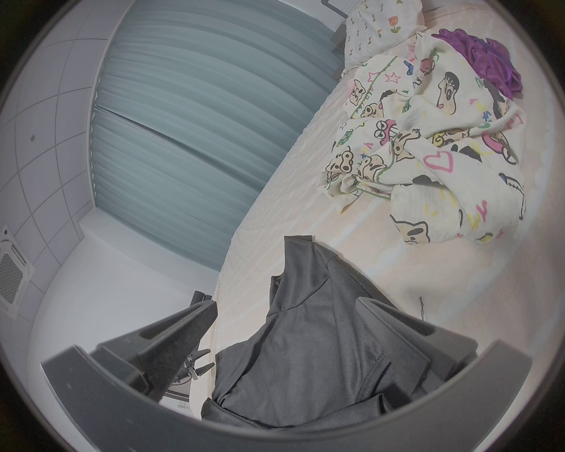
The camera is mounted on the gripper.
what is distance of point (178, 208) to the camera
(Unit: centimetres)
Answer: ~165.0 centimetres
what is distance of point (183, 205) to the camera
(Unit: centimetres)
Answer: ~163.7 centimetres
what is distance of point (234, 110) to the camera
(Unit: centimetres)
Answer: ~106.8 centimetres
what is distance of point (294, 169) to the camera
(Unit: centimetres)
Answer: ~65.5 centimetres
